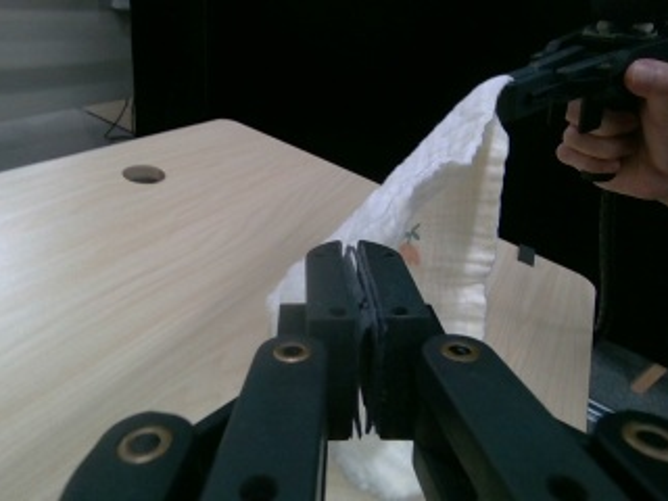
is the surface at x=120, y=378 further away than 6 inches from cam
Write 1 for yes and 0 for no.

1

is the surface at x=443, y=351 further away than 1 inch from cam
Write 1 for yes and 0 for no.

1

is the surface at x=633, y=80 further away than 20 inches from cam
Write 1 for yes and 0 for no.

0

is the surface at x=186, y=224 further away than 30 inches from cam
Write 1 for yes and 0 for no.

0

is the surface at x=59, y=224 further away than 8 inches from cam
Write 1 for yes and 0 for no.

1

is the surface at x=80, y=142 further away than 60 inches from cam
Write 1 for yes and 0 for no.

1

